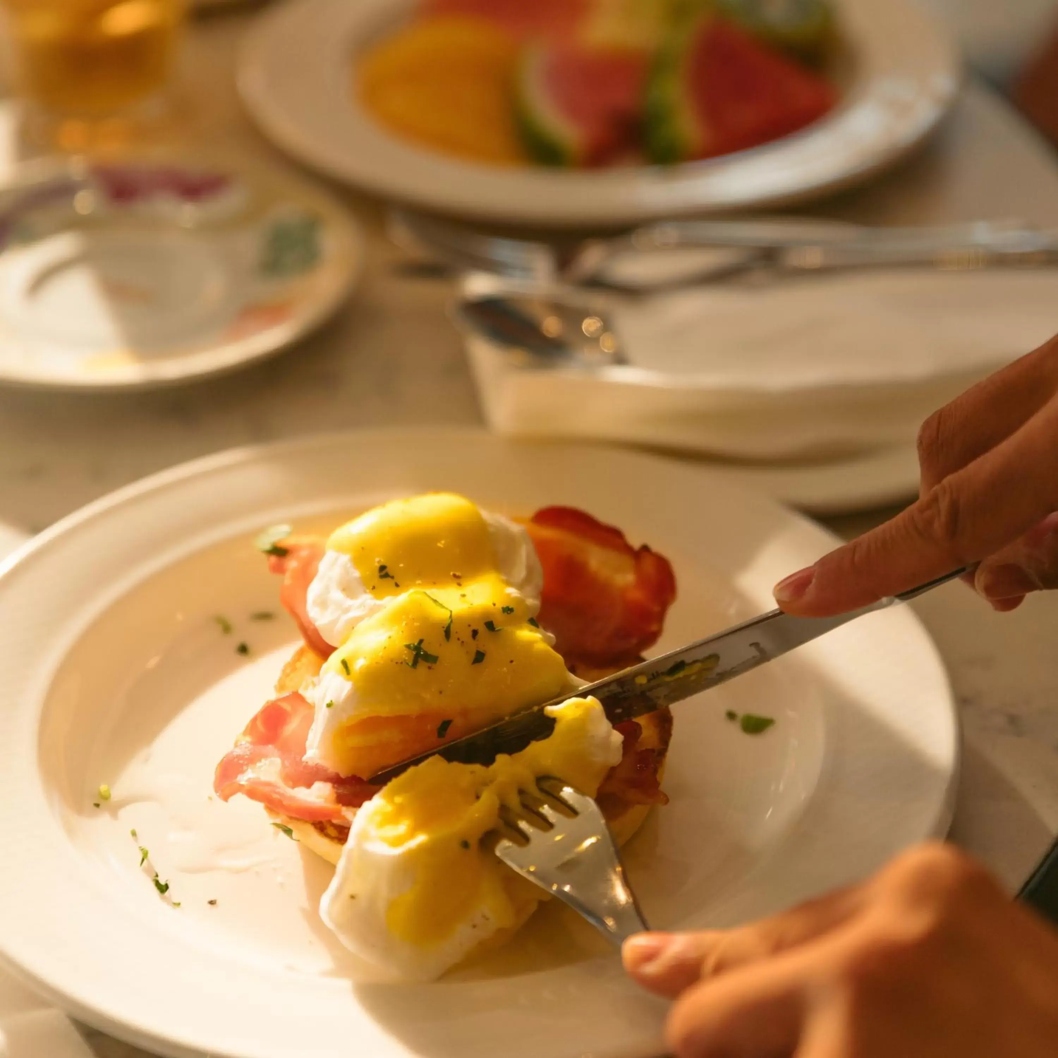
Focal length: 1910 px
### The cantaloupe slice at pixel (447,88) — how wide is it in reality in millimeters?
61 mm

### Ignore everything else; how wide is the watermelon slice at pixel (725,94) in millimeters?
80 mm

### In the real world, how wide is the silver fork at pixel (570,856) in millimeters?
21 mm

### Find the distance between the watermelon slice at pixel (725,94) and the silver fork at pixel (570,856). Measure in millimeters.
480 mm

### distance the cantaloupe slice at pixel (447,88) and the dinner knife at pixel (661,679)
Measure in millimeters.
447 mm

